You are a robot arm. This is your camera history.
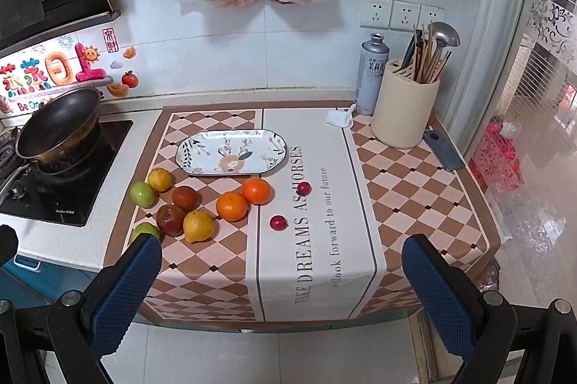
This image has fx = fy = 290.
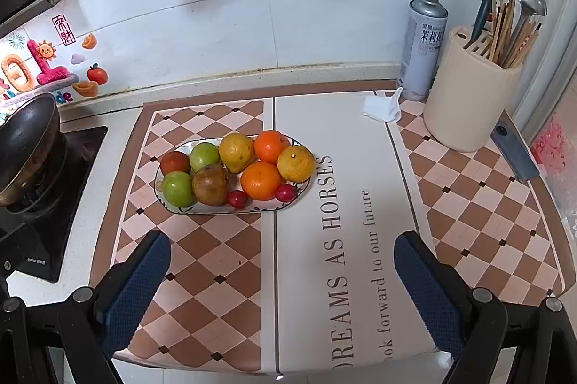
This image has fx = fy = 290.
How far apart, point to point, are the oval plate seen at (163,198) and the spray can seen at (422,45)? 54.6 centimetres.
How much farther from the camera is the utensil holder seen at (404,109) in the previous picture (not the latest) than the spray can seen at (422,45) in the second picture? 17.9 centimetres.
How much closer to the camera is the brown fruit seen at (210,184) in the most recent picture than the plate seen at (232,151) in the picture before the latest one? 30.4 centimetres.
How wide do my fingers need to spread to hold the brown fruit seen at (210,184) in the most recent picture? 5.7 centimetres.
